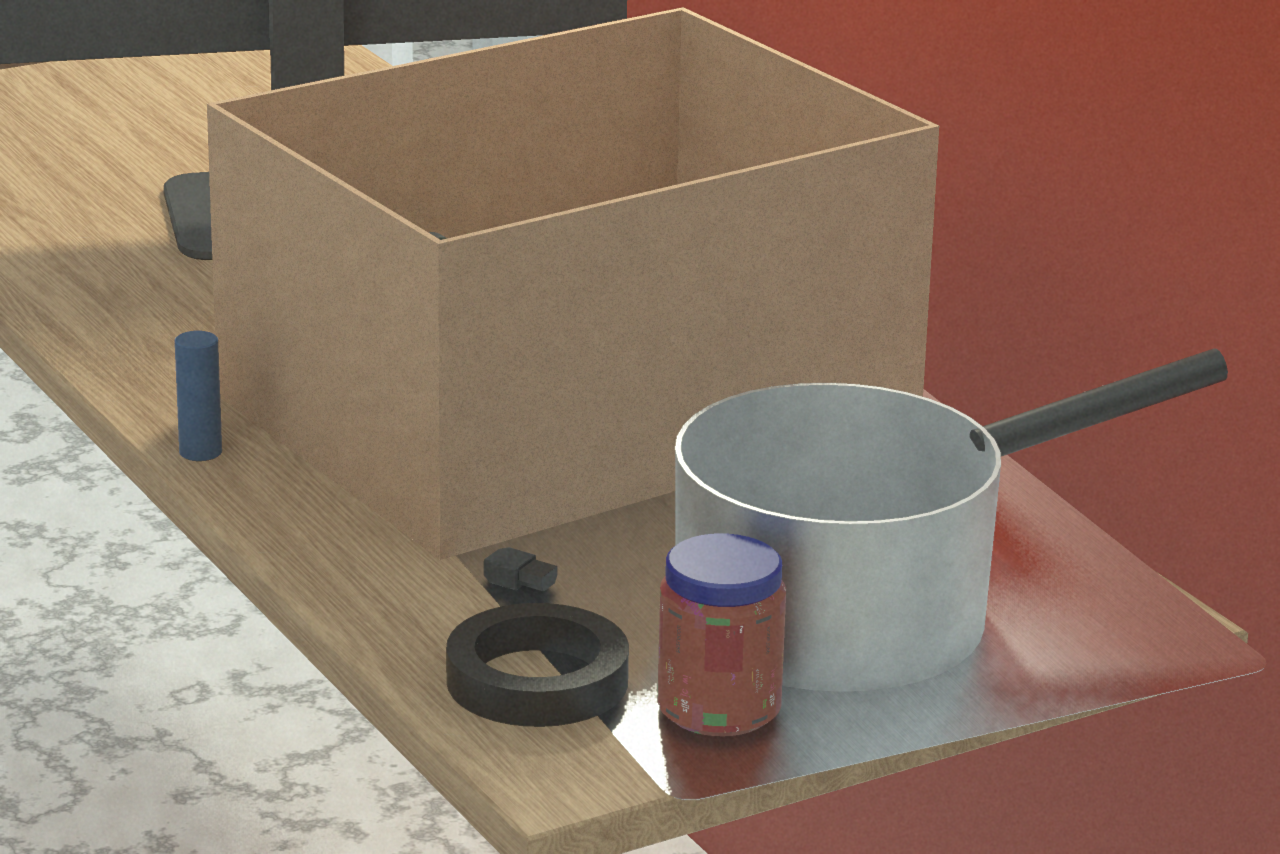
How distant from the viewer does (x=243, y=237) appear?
2.326 m

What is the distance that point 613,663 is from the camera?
2.029 m

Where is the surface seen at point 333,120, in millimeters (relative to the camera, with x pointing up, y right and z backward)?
(215, -215, -2385)

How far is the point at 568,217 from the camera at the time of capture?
7.074 ft

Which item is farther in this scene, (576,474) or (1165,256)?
(1165,256)

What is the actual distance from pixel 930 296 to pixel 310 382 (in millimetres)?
703

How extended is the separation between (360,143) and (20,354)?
319 mm

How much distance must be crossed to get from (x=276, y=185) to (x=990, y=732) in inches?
24.39

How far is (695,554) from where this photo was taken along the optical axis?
1.990 metres

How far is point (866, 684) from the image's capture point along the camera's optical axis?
2.052 m

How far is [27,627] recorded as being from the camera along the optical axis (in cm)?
376.4

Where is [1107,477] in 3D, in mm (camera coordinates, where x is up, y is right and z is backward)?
(-39, 364, -2649)

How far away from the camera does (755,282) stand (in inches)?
89.31

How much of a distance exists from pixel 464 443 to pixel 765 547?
262 mm

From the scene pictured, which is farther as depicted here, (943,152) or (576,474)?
(943,152)

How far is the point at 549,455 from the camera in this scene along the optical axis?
221.9 centimetres

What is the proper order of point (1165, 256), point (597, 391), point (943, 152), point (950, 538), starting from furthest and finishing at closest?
point (943, 152)
point (1165, 256)
point (597, 391)
point (950, 538)

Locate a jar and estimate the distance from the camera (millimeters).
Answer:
[721, 635], 1966 millimeters
